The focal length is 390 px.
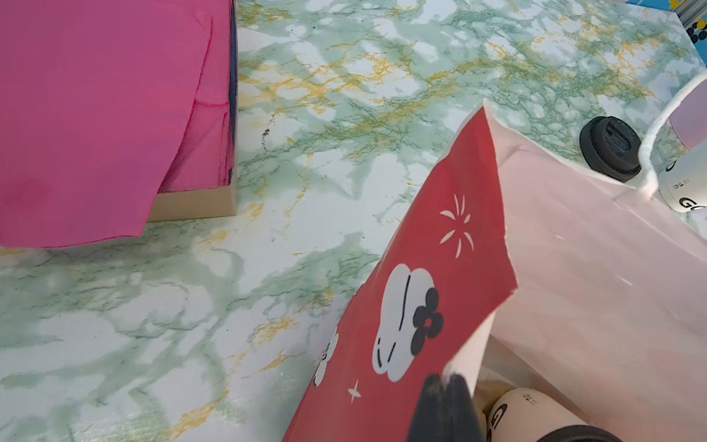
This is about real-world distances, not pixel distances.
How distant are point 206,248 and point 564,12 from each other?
1.935 ft

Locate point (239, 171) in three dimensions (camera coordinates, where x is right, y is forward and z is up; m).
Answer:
(-0.095, 0.369, 0.044)

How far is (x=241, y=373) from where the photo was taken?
0.322 m

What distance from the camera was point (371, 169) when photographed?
0.393 meters

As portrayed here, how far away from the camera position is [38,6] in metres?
0.338

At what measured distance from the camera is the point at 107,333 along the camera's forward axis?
319 mm

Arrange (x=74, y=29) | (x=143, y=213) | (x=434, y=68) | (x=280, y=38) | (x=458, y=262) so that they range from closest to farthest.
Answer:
1. (x=458, y=262)
2. (x=143, y=213)
3. (x=74, y=29)
4. (x=280, y=38)
5. (x=434, y=68)

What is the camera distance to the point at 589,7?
0.563 meters

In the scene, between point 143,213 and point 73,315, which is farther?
point 73,315

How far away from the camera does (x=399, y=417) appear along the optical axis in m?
0.112

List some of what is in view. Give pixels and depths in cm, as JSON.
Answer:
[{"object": "loose black lid", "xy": [612, 146], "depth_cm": 43.0}]

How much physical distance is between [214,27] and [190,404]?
0.917 ft

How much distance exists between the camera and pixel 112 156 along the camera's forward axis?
0.312m

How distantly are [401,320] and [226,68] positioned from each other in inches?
11.59

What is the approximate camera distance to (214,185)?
1.021ft

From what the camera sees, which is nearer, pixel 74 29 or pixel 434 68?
pixel 74 29

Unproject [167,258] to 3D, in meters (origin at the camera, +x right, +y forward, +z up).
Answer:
(-0.134, 0.339, -0.023)

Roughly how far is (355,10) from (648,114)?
45.8 centimetres
